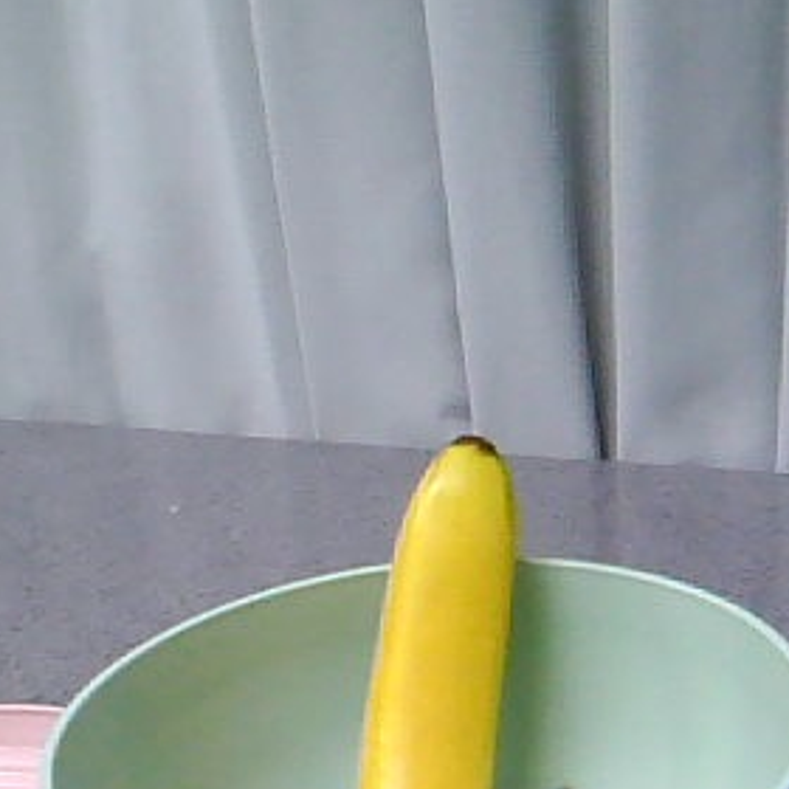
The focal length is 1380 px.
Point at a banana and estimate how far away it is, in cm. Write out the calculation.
Pixel: (446, 610)
Edges: (372, 675), (501, 689)
Size in pixels = √((501 - 372)² + (689 - 675)²) = 130 px
True size ≈ 3.9 cm
Depth = focal length × true size / size in pixels = 1380 × 3.9 / 130 = 41.4 cm
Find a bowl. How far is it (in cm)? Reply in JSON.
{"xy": [201, 762], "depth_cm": 41.9}
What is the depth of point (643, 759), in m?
0.437
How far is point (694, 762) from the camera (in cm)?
42.1
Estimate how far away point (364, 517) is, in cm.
78.7
